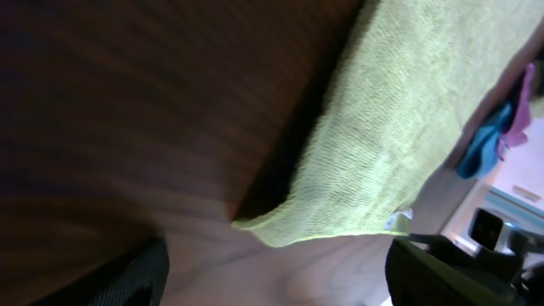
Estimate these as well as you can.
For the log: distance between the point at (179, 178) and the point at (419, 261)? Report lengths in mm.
74 mm
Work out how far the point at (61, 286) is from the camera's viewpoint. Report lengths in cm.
7.8 cm
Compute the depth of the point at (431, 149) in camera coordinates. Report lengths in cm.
26.7 cm
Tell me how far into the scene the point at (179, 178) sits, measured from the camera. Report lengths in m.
0.088 m
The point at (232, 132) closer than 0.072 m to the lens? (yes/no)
No
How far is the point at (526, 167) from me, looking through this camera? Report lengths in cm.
134.9 cm
